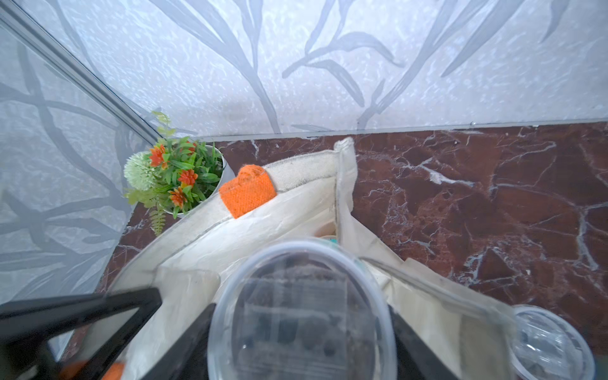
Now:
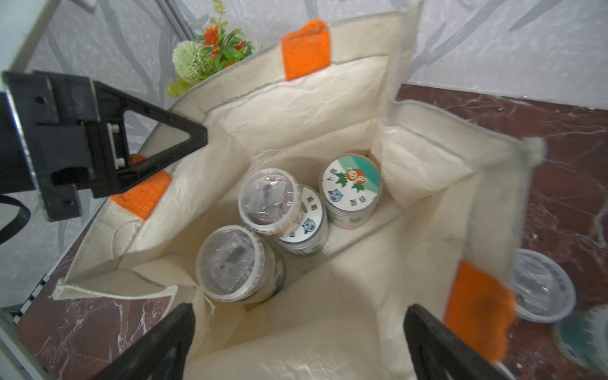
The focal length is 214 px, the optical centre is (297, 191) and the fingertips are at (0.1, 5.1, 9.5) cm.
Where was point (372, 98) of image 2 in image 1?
[332, 200]
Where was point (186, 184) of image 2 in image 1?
[145, 359]
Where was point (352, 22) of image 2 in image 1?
[288, 162]
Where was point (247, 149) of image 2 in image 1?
[213, 269]
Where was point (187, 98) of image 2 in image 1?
[127, 270]
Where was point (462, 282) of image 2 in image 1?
out of view
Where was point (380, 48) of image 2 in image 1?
[324, 173]
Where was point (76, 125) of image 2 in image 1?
out of view
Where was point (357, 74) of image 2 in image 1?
[308, 193]
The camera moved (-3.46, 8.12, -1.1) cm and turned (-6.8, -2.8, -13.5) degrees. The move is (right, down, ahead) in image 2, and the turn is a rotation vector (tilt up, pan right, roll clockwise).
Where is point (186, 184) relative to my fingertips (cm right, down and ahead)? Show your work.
Same point in image 1: (145, 359)
Lens distortion: small, but non-square pixels can throw off triangulation
Depth ≈ 19.7 cm
Right of the camera = (x - centre x) × depth / focal length = (186 - 297) × 19.7 / 214 = -10.2 cm
Down from the camera = (y - centre y) × depth / focal length = (184 - 191) × 19.7 / 214 = -0.6 cm
Offset = (right, down, depth) - fingertips = (-10.2, -0.6, 19.7) - (0.1, 5.1, 9.5) = (-10.3, -5.7, 10.2) cm
Between the fingers? no
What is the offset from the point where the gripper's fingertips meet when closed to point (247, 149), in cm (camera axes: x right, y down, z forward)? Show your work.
Same point in image 1: (213, 269)
Lens distortion: small, but non-square pixels can throw off triangulation
Depth ≈ 25.3 cm
Right of the camera ≈ -5.9 cm
Down from the camera ≈ -4.6 cm
Offset = (right, down, depth) - fingertips = (-5.9, -4.6, 25.3) - (0.1, 5.1, 9.5) = (-6.0, -9.7, 15.8) cm
Between the fingers? no
